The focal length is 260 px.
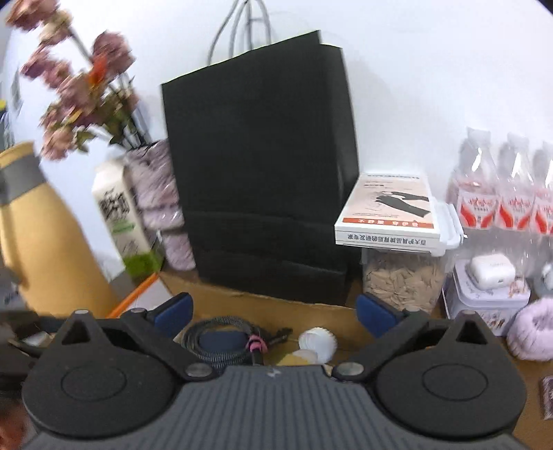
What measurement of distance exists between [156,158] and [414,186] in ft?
1.191

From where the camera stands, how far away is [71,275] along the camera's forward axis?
24.3 centimetres

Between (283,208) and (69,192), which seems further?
(69,192)

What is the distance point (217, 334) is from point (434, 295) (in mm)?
257

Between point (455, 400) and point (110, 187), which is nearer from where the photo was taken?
point (455, 400)

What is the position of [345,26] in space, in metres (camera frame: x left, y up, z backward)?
(-0.088, 0.266, -0.247)

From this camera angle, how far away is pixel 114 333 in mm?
71

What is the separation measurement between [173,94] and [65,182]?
1003mm

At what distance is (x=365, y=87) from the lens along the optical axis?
0.282 meters

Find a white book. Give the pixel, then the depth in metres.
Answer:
(387, 210), 0.232 metres

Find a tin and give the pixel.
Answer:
(483,297)

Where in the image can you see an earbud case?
(490, 270)

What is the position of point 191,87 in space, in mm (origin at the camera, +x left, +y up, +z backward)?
(109, 184, -279)

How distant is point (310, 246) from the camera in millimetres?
303

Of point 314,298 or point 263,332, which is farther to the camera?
point 314,298

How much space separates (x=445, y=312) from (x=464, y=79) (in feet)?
0.971

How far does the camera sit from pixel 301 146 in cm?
24.8

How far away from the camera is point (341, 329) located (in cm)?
24.7

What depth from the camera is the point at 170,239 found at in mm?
437

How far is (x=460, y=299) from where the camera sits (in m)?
0.230

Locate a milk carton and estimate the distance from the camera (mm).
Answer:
(121, 221), 409 mm

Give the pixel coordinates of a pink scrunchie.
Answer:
(531,329)
